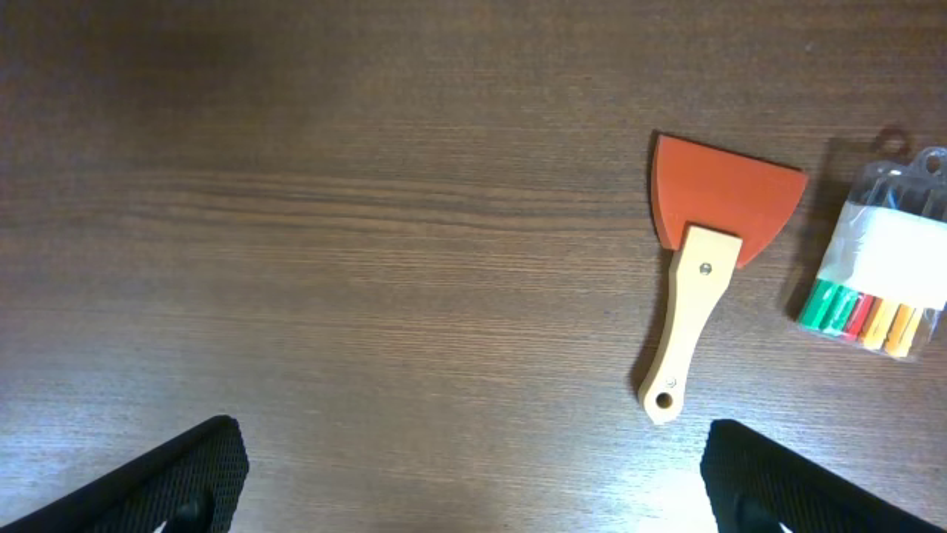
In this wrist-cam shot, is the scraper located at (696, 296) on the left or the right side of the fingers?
Right.
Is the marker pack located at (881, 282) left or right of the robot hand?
Right.
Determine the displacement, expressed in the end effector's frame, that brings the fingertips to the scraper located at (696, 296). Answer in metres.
0.14m right; 0.07m down; 0.20m forward.
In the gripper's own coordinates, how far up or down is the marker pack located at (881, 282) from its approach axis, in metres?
0.05m down.
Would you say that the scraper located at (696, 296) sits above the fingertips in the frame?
Yes.
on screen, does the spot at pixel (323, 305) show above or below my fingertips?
Above.
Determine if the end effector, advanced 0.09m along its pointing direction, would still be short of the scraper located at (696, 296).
Yes.
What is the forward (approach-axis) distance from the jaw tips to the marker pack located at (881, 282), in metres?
Approximately 0.18m.
